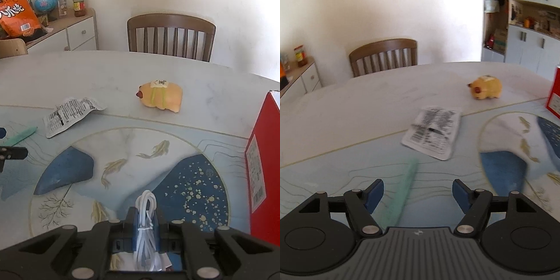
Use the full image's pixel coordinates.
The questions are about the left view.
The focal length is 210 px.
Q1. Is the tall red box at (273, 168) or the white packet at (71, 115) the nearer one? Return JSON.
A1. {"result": "tall red box"}

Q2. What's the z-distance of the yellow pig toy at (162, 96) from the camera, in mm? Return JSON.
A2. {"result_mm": 334}

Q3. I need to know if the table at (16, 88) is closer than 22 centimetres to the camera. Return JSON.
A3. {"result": false}

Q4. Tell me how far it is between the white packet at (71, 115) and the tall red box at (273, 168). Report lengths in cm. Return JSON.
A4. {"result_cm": 30.1}

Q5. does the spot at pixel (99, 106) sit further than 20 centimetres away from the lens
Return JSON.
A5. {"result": true}

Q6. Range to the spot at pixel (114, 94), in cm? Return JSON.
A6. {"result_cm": 40.2}

